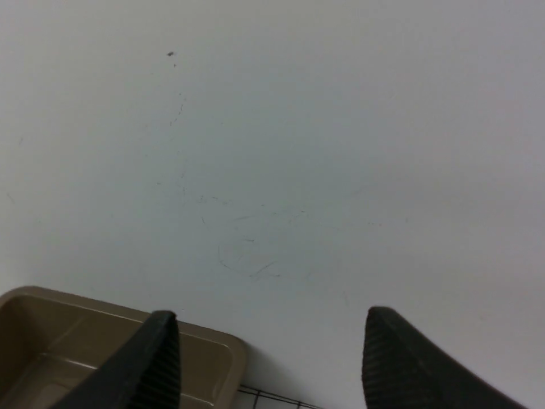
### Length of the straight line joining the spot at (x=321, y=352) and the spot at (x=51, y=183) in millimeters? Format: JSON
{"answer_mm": 289}

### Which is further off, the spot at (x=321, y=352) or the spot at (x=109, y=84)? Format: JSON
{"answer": "spot at (x=321, y=352)"}

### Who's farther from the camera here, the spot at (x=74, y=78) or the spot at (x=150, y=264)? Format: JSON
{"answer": "spot at (x=150, y=264)"}

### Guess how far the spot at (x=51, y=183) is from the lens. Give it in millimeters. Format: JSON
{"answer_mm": 432}

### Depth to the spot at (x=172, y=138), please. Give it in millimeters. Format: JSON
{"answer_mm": 364}

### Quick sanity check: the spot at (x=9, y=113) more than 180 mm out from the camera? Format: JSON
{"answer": true}

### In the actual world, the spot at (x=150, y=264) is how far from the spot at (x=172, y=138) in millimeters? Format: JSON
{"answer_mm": 154}

